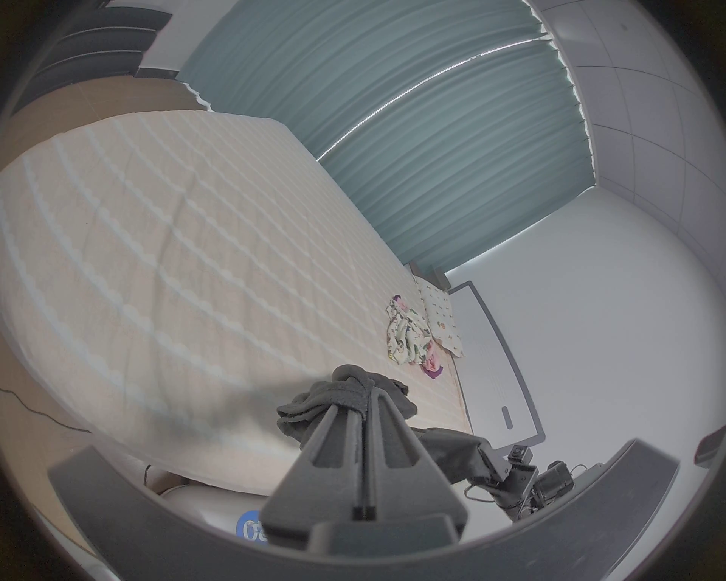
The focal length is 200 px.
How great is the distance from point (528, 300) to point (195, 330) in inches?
75.17

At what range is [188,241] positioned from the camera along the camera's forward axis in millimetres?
256

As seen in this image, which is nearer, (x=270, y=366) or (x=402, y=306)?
(x=270, y=366)

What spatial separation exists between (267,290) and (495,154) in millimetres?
1994

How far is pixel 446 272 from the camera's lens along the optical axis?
2.111m

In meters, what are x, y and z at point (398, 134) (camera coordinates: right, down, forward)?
(0.277, -1.209, 1.255)

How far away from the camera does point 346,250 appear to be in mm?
795

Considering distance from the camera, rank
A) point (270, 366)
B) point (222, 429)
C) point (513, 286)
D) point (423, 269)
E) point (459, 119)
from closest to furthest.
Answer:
point (222, 429) → point (270, 366) → point (459, 119) → point (513, 286) → point (423, 269)

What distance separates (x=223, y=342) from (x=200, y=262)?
0.454 feet

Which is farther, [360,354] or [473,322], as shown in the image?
[473,322]

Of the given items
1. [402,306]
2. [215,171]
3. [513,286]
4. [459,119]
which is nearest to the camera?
[215,171]

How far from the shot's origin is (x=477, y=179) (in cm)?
144.4

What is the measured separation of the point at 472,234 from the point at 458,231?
17.1 centimetres

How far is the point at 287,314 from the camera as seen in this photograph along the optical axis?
38.1 centimetres

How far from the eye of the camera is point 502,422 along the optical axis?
3.017 ft

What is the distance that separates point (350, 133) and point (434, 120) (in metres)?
0.662

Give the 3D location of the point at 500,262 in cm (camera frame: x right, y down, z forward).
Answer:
(137.6, -28.2, 169.4)

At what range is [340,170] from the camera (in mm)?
1457

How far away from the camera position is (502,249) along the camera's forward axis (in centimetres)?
176.7

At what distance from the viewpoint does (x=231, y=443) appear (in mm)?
182

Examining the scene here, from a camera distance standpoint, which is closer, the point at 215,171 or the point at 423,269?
the point at 215,171

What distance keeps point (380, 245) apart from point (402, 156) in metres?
0.790

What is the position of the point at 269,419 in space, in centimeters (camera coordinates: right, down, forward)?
(-13.8, 19.0, 24.1)
